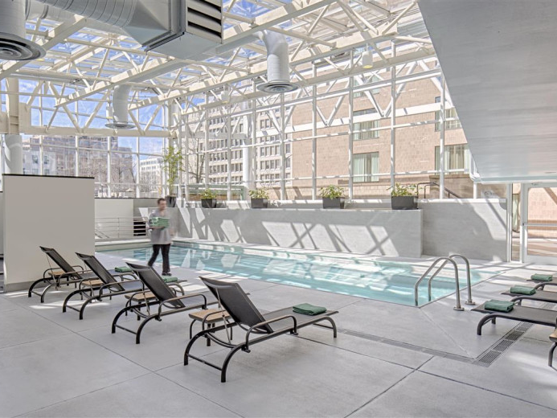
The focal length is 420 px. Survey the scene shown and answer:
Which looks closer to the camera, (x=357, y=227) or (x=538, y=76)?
(x=538, y=76)

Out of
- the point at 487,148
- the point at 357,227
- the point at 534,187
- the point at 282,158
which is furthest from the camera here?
the point at 282,158

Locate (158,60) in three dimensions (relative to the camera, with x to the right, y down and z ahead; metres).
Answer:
(-3.54, -4.38, 12.43)

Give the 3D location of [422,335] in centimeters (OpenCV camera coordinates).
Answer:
(169, 149, 505)

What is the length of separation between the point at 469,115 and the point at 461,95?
647mm

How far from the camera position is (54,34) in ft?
31.9

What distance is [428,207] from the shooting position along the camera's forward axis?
12573 millimetres

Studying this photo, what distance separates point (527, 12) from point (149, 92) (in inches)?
863

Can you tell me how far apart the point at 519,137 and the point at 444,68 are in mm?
2532

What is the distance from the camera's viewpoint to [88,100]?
68.4ft

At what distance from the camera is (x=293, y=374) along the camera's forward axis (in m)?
3.86

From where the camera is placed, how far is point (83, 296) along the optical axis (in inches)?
276

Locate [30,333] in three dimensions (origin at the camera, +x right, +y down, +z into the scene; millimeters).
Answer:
(-2979, 1504, 5016)

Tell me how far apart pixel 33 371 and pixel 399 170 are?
39.1 ft

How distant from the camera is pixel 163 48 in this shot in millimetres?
5116

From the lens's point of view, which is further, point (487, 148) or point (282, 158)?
point (282, 158)

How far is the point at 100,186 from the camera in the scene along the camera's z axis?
21.4m

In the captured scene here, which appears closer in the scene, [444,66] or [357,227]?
[444,66]

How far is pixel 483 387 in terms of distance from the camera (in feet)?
11.8

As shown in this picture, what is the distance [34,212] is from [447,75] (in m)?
7.74

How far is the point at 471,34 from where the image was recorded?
2001 millimetres

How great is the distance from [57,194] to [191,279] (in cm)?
313

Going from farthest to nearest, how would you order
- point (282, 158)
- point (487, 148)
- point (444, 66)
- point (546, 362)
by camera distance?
point (282, 158) > point (487, 148) > point (546, 362) > point (444, 66)
